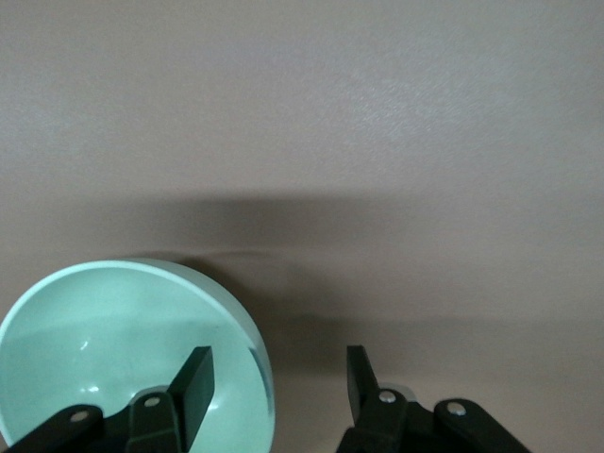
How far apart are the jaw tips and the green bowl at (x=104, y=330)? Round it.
0.11 m
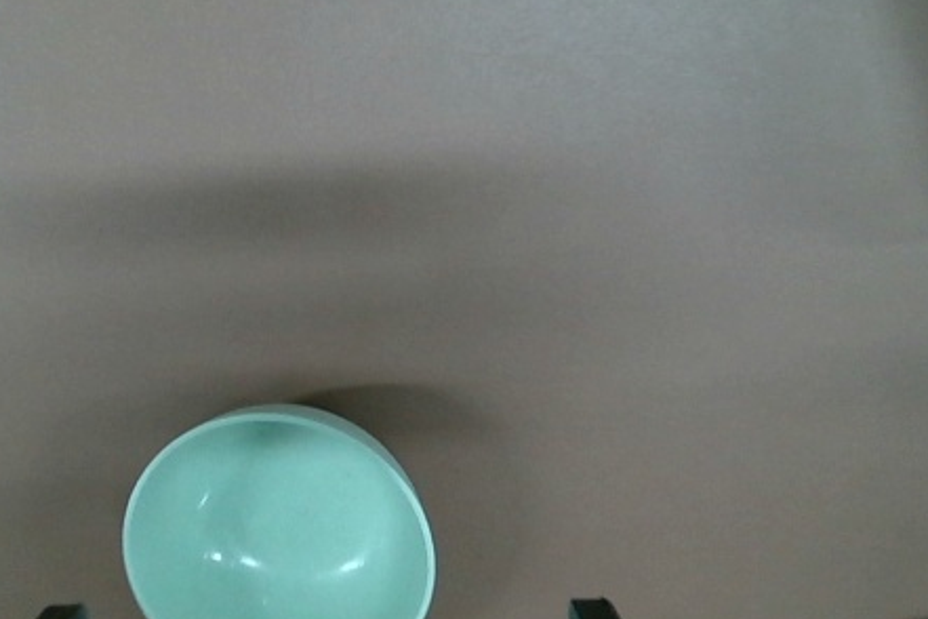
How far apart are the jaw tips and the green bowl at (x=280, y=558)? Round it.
0.24 m
